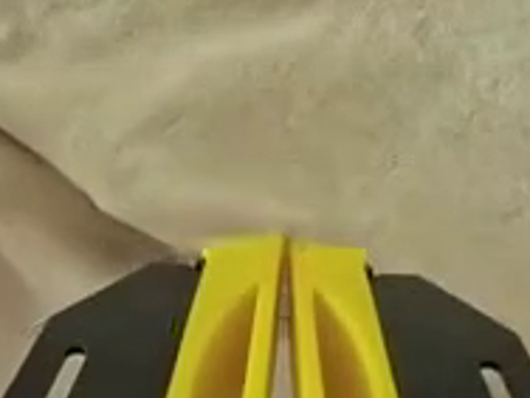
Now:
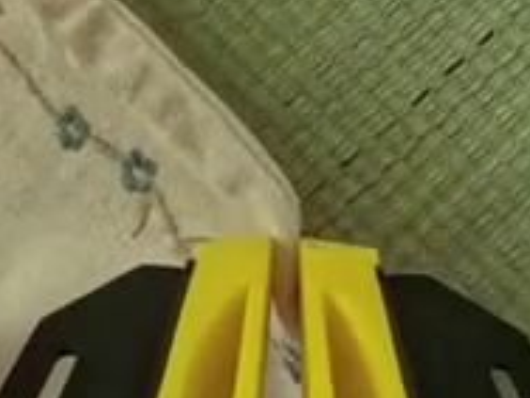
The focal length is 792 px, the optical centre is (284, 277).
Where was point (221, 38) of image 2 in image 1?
out of view
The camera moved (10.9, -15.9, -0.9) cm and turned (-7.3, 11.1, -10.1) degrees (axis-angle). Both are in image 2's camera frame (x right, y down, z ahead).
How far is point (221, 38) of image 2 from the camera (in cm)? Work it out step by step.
In image 1: out of view, so can't triangulate
Depth ≈ 22.8 cm
